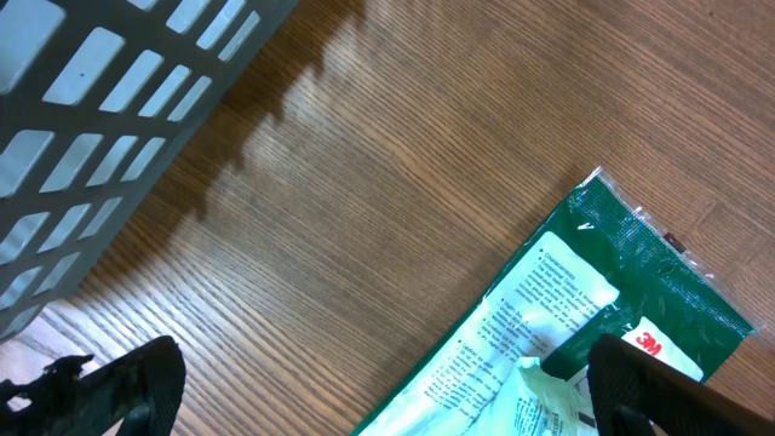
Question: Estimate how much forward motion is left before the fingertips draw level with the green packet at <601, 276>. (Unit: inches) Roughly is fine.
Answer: Roughly 4 in ahead of the tips.

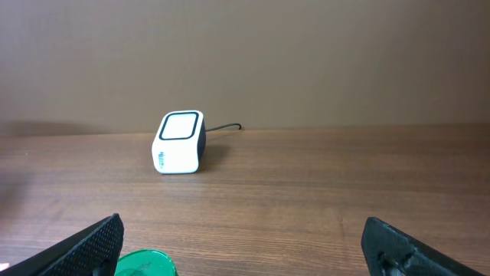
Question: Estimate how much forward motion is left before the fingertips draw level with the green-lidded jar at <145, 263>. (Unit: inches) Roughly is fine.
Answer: Roughly 3 in ahead of the tips.

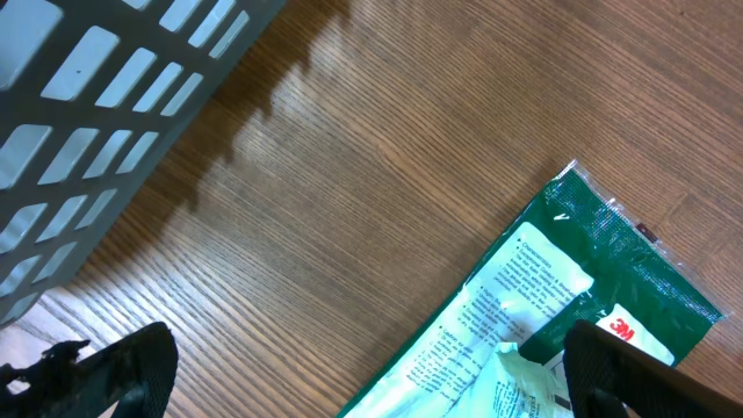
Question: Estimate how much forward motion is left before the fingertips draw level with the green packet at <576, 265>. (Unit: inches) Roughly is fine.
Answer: Roughly 4 in ahead of the tips.

